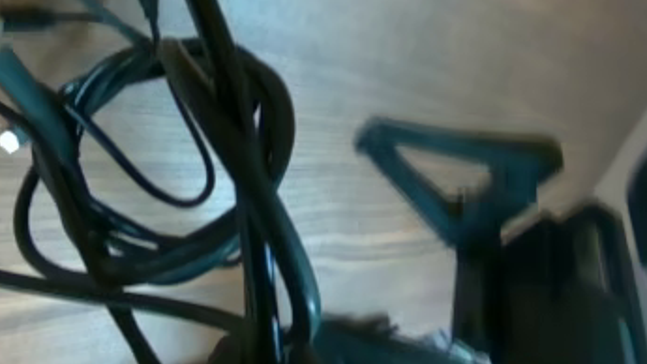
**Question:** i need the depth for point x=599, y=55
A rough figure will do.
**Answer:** Around 650 millimetres.

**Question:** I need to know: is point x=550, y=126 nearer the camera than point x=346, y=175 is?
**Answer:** no

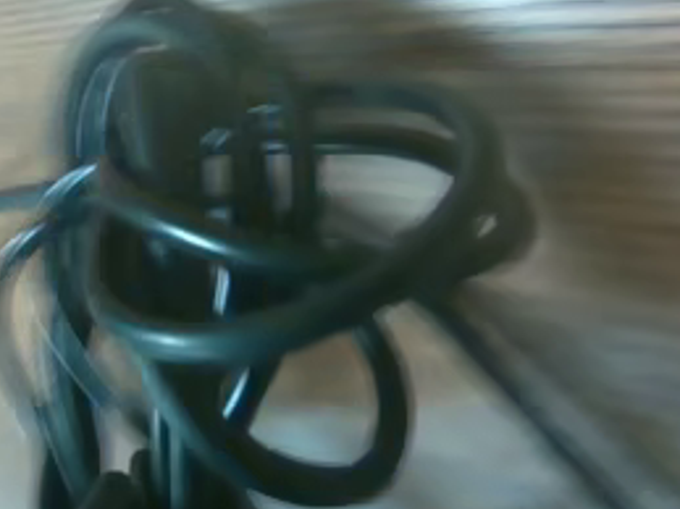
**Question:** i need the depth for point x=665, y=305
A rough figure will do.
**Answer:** Around 98 millimetres.

